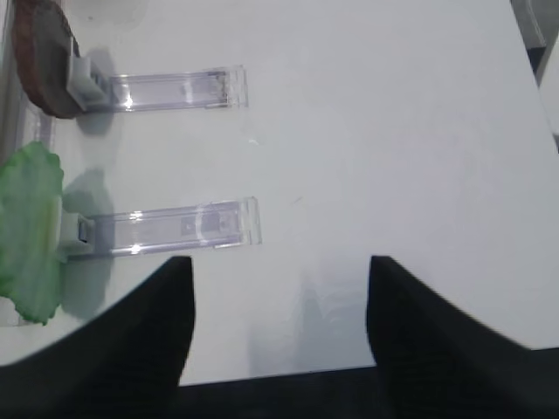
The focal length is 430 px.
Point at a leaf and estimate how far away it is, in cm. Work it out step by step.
Pixel: (31, 175)
Edge pixels: (31, 142), (31, 320)
Size in pixels = 320 − 142 = 178 px
Physical size ≈ 11.2 cm
Distance = focal length × physical size / size in pixels = 430 × 11.2 / 178 = 27.1 cm
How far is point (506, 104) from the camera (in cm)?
39.4
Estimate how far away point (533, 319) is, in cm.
33.6
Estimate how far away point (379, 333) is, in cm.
10.8
